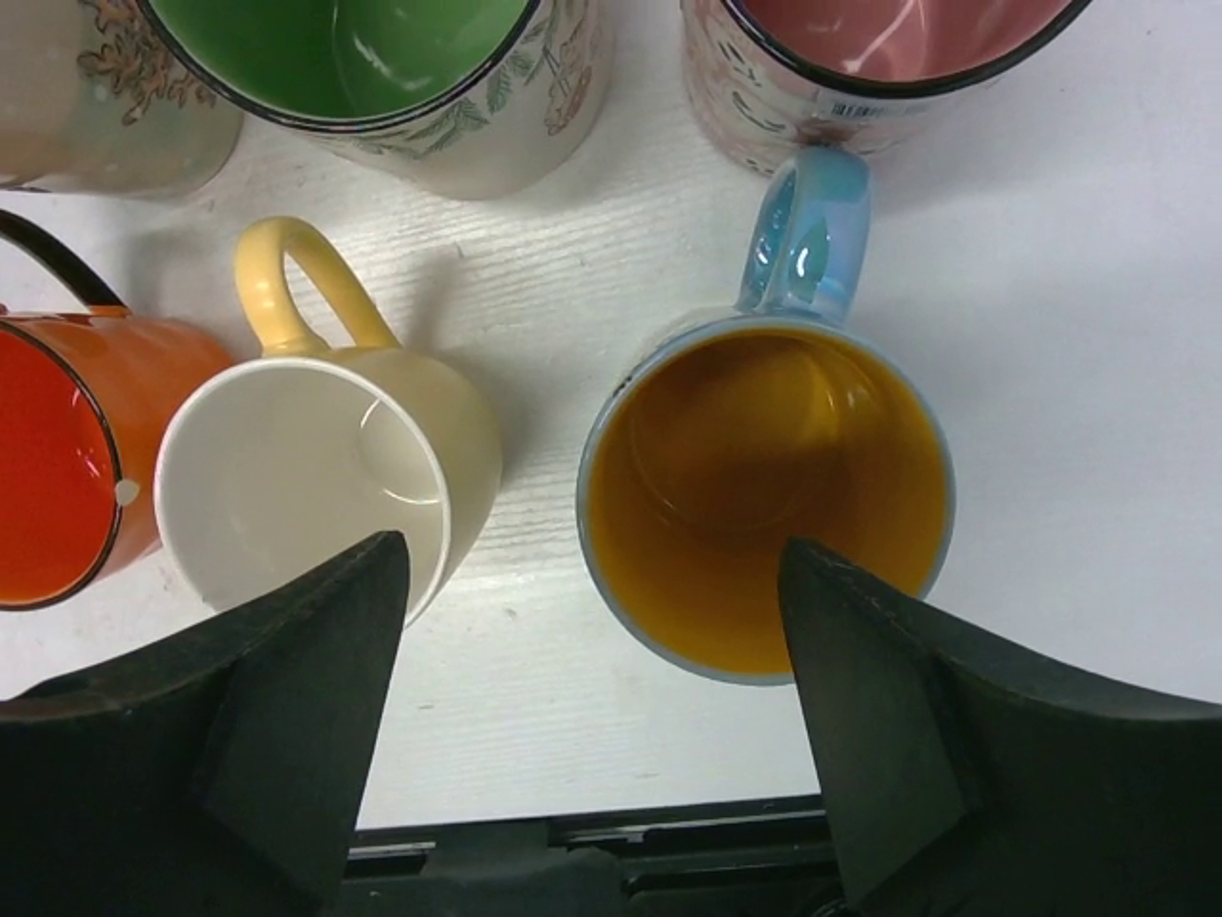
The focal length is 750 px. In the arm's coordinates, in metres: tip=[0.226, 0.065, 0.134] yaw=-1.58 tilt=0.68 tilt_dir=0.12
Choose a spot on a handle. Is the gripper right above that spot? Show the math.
Handle: at (812, 228)
Where the gripper would land: (607, 511)
Gap right in the picture: about 0.045 m
Gap up in the picture: about 0.064 m
Picture right, in the arm's axes = (cos(yaw), sin(yaw)) = (cos(-1.58), sin(-1.58)) = (-0.009, -1.000)
Picture up, in the arm's axes = (-sin(yaw), cos(yaw)) = (1.000, -0.009)
Move = gap right * picture right + gap up * picture up = 0.045 * (-0.009, -1.000) + 0.064 * (1.000, -0.009) = (0.064, -0.046) m
Goal = tip + move = (0.226, 0.065) + (0.064, -0.046) = (0.290, 0.019) m
Length of the move = sqrt(0.064^2 + (-0.046)^2) = 0.079 m
Lined up (within 0.02 m)? 0.079 >= 0.02, so no
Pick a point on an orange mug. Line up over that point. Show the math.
Orange mug: at (96, 383)
Where the gripper would land: (607, 511)
Gap right in the picture: about -0.149 m
Gap up in the picture: about 0.027 m
Picture right, in the arm's axes = (cos(yaw), sin(yaw)) = (cos(-1.58), sin(-1.58)) = (-0.009, -1.000)
Picture up, in the arm's axes = (-sin(yaw), cos(yaw)) = (1.000, -0.009)
Move = gap right * picture right + gap up * picture up = -0.149 * (-0.009, -1.000) + 0.027 * (1.000, -0.009) = (0.028, 0.149) m
Goal = tip + move = (0.226, 0.065) + (0.028, 0.149) = (0.254, 0.214) m
Length of the move = sqrt(0.028^2 + 0.149^2) = 0.152 m
Lined up before the move (within 0.02 m)? 0.152 >= 0.02, so no
